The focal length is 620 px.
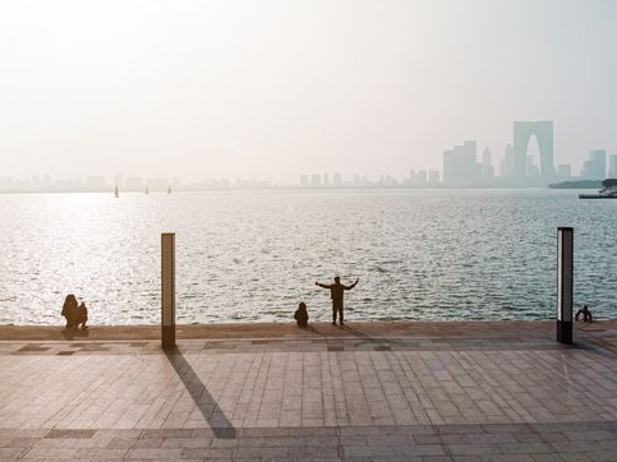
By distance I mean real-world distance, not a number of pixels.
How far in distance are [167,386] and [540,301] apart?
33574 mm

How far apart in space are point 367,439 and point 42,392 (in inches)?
279

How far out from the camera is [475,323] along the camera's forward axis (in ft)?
66.0

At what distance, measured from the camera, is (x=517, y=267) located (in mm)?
58132

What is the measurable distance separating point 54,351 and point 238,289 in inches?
1286

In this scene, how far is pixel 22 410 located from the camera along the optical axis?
484 inches

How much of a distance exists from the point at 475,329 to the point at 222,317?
74.3 feet

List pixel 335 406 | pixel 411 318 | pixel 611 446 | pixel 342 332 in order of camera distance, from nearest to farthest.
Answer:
1. pixel 611 446
2. pixel 335 406
3. pixel 342 332
4. pixel 411 318

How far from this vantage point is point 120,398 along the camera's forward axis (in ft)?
42.4

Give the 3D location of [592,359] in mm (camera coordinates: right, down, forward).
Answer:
(7082, 3207, 15519)

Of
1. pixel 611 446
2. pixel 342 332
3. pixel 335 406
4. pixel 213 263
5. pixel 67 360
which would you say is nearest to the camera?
pixel 611 446

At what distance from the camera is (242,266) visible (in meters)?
63.5

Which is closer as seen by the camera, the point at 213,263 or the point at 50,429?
the point at 50,429

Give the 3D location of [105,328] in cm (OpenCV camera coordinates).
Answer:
(-669, 322, 2085)

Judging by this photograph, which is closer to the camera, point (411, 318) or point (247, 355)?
point (247, 355)

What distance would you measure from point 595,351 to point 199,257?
61.1 metres

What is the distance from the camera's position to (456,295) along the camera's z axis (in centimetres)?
4407

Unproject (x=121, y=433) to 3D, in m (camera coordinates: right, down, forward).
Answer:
(-3.25, 3.53, 11.09)

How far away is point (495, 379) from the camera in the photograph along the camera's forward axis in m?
13.9

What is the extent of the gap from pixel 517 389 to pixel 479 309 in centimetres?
2672

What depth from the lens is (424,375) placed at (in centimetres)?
1427

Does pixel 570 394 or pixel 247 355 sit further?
pixel 247 355

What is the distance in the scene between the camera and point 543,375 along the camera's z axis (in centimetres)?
1415
